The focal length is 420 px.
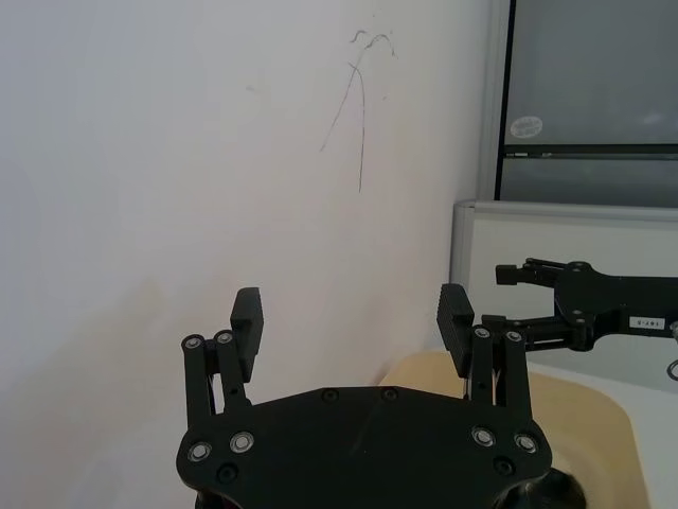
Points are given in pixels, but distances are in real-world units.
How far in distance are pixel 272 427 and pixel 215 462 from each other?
0.050ft

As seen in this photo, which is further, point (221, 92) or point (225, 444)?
point (221, 92)

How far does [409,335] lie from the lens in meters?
0.598

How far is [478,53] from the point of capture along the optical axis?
83.2 centimetres

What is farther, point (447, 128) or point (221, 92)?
point (447, 128)

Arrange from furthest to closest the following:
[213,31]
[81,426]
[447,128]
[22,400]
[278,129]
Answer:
[447,128] → [278,129] → [213,31] → [81,426] → [22,400]

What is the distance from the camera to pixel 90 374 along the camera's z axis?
6.64 inches

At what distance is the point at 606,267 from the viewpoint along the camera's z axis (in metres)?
0.720

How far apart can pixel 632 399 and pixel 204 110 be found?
0.780 m

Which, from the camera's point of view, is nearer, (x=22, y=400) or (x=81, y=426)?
(x=22, y=400)

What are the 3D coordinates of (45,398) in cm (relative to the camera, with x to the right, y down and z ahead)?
(-10.9, 5.3, 15.3)

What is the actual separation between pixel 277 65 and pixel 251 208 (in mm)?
89

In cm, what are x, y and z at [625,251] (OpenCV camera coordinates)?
(49.2, -0.7, 70.6)

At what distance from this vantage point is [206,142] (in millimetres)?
210

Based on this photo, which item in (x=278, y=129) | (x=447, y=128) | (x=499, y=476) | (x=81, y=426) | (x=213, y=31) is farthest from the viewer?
(x=447, y=128)

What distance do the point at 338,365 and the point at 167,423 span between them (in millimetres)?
201

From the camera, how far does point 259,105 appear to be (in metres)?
0.242

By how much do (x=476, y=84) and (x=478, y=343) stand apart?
0.832 meters

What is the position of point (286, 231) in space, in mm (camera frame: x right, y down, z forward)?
(-36, -17, 289)

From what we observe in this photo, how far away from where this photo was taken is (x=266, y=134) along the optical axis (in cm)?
25.2

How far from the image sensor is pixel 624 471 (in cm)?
41.5

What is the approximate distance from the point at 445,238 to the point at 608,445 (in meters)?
0.398

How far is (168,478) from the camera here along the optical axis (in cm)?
21.1
